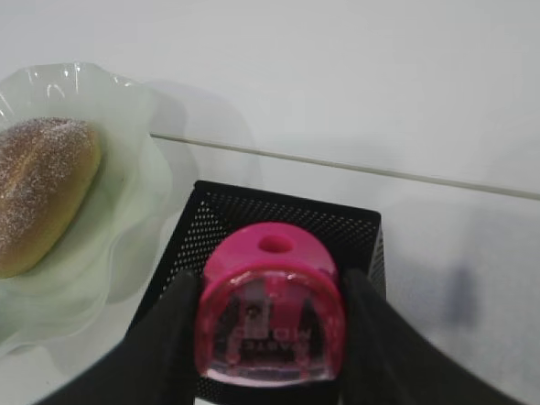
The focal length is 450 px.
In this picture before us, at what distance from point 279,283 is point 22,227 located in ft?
0.734

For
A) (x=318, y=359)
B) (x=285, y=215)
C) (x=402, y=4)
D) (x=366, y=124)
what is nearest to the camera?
(x=318, y=359)

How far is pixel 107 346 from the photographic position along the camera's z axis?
26.9 cm

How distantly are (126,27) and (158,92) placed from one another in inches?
3.91

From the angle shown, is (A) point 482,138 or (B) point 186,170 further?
(B) point 186,170

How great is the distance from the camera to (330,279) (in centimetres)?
10.5

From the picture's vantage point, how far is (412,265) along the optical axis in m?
0.249

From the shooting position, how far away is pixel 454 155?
27.7 cm

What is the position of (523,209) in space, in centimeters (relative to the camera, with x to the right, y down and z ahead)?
(14.0, 0.4, 25.0)

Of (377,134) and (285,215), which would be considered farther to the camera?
(377,134)

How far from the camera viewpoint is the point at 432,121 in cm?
29.1

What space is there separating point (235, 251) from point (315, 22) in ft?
0.980

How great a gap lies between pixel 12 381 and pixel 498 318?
0.899 ft

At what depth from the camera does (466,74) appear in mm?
302

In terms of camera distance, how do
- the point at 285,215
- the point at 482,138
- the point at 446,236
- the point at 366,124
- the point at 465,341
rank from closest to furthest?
the point at 285,215 < the point at 465,341 < the point at 446,236 < the point at 482,138 < the point at 366,124

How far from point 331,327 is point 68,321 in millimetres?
197

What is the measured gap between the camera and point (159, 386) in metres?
0.072

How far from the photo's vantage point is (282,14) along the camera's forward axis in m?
0.375

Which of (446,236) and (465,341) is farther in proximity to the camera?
(446,236)

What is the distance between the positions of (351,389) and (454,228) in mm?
179

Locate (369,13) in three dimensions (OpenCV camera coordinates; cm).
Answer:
(7.8, -14.9, 35.1)

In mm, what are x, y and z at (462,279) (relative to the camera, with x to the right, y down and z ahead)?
(101, 41, 239)

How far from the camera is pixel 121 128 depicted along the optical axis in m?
0.319
